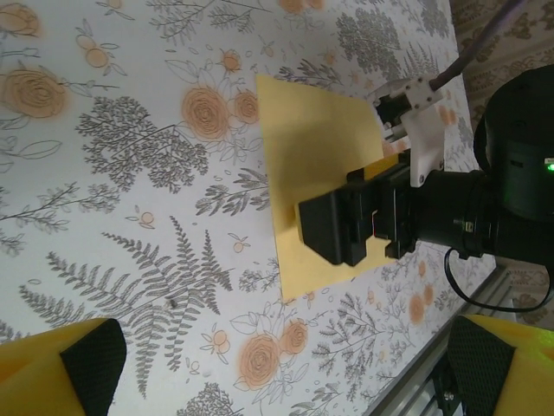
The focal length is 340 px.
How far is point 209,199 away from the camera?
248 millimetres

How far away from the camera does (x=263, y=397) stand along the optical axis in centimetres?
26.2

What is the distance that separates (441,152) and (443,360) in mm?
345

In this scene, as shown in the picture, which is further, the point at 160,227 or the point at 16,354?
the point at 160,227

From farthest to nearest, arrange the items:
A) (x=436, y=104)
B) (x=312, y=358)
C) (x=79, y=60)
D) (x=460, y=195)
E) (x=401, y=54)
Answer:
(x=436, y=104) → (x=401, y=54) → (x=312, y=358) → (x=460, y=195) → (x=79, y=60)

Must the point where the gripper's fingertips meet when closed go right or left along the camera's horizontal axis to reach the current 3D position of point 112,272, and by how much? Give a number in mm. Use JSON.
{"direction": "left", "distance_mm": 101}

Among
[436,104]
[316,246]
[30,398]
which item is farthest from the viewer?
[436,104]

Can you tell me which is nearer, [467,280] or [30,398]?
[30,398]

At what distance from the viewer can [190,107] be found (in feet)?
0.805

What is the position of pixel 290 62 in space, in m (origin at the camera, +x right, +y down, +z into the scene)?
(0.010, -0.140, 0.323)

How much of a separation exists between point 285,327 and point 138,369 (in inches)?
4.82

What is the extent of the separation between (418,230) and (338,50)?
236 mm

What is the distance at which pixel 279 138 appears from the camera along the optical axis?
0.303 meters

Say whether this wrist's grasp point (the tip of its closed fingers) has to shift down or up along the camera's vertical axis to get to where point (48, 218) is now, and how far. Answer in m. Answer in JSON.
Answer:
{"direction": "up", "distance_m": 0.029}

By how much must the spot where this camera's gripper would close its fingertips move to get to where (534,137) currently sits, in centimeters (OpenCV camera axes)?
(11.3, -6.6, 5.6)

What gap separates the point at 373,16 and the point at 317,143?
234mm

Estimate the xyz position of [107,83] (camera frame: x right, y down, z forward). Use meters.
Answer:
(-0.107, -0.078, 0.208)

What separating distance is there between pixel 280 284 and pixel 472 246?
5.84 inches

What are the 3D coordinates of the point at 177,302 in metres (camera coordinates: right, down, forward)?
(-0.068, 0.063, 0.223)

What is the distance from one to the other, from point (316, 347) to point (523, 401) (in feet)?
0.845

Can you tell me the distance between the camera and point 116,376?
91 millimetres

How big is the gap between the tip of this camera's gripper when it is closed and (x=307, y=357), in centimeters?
22.8

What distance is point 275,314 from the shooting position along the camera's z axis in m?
0.279

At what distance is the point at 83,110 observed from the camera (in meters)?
0.197

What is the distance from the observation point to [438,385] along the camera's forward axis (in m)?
0.451

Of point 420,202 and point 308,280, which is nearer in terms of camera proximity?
point 420,202

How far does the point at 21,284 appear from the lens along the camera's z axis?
0.556ft
